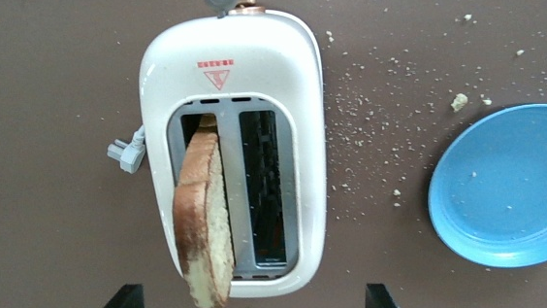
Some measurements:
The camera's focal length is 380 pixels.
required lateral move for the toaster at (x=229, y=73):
left
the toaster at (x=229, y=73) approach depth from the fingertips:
3.5in
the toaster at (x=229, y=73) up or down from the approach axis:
up
